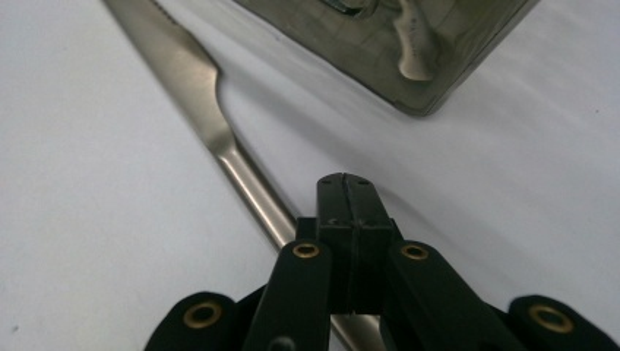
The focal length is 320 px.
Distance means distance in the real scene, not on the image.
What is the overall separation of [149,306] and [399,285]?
8.2cm

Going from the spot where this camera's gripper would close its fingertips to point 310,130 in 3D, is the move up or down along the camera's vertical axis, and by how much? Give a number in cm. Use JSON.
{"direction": "up", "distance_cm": 2.3}

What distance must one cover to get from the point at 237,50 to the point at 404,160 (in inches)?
3.07

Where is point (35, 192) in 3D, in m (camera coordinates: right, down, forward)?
(-0.096, 0.006, 0.111)

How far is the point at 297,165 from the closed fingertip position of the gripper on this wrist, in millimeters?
17

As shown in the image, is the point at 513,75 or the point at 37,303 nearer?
the point at 37,303

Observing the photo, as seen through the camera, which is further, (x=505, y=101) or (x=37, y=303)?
(x=505, y=101)

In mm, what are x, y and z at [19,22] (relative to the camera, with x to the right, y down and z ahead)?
(-117, -62, 128)

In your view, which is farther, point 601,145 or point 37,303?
point 601,145

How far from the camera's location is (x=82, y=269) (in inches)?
4.11

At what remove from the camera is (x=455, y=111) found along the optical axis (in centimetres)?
12.5

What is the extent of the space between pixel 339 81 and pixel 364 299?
0.271ft

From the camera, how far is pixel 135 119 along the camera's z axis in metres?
0.118

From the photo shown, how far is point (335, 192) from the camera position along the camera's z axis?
85mm

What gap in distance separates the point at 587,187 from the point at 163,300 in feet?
0.513

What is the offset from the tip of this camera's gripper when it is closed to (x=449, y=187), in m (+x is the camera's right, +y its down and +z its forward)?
(0.042, -0.002, 0.004)

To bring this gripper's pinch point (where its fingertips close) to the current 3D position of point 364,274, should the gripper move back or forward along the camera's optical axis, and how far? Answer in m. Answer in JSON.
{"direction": "back", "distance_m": 0.038}

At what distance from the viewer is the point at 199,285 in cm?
10.4

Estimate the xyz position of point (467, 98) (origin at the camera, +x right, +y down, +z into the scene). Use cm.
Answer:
(6.3, -3.1, 12.6)

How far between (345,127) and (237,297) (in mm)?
70

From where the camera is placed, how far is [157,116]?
11.8cm

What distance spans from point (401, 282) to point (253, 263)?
0.058 m

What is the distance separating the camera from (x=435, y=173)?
4.61 inches

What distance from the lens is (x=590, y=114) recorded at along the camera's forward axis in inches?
4.96

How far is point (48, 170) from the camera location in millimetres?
113
